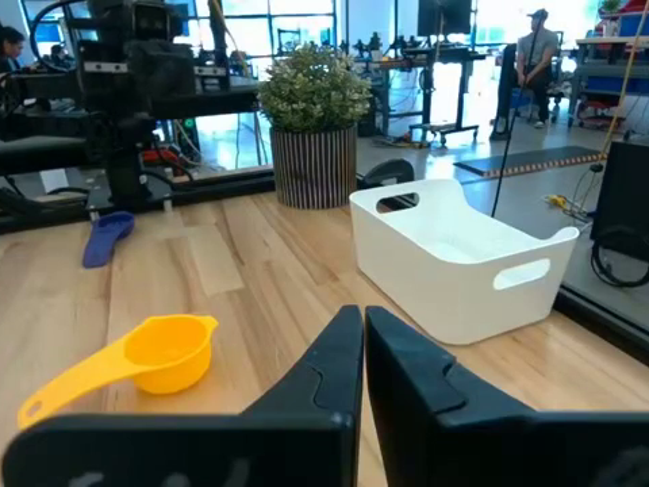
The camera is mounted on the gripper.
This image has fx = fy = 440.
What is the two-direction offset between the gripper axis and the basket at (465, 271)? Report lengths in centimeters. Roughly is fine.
10 right; 8 down
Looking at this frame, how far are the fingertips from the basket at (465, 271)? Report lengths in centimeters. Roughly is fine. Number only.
25
